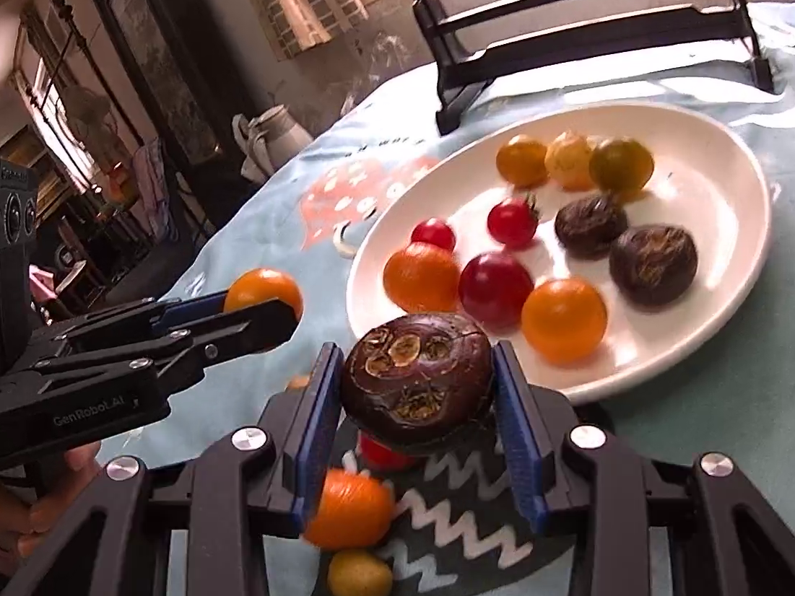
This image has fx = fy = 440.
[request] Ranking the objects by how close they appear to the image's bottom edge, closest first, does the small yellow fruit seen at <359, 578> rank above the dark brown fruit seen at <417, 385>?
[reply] yes
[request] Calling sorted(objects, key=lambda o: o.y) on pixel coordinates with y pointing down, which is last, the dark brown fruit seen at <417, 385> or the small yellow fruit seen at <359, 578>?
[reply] the small yellow fruit
